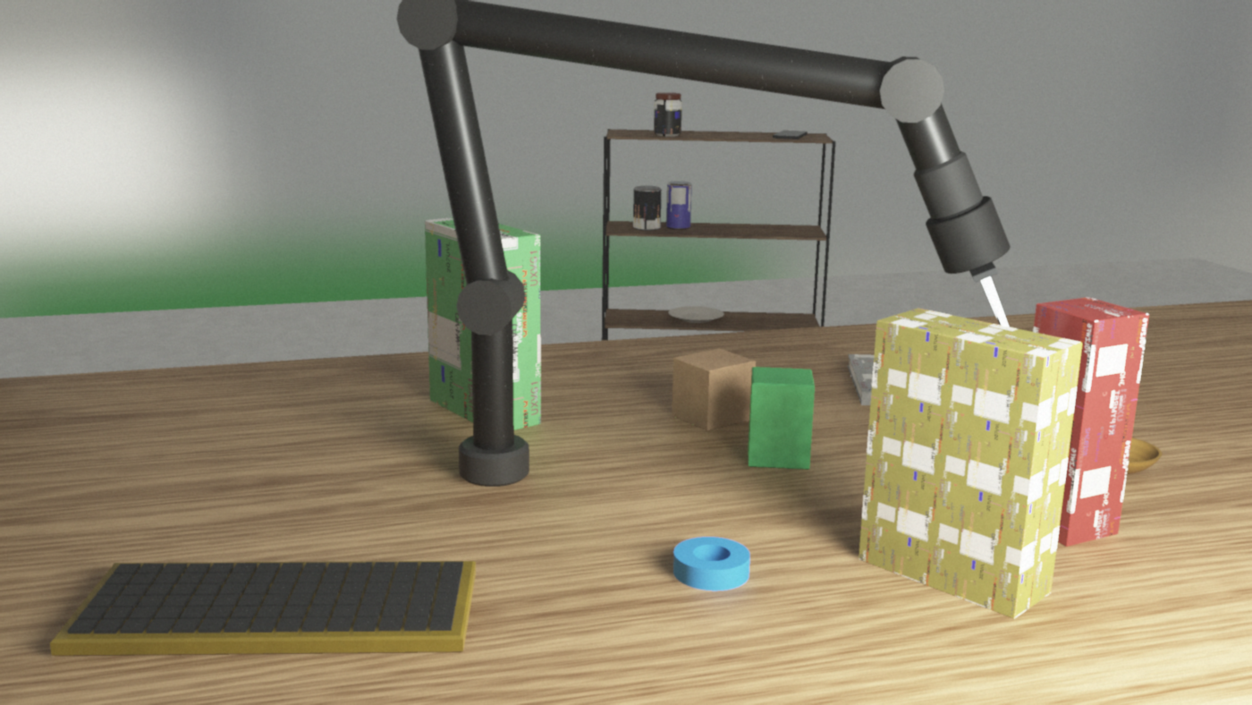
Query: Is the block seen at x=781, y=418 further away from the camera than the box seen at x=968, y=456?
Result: Yep.
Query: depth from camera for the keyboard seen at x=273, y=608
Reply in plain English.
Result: In this image, the depth of the keyboard seen at x=273, y=608 is roughly 93.6cm.
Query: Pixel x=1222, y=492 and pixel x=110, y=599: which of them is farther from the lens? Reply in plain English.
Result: Seen from the camera, of pixel x=1222, y=492 and pixel x=110, y=599 the further one is pixel x=1222, y=492.
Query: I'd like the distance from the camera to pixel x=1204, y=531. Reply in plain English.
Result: Along the camera's viewing axis, pixel x=1204, y=531 is 114.2cm out.
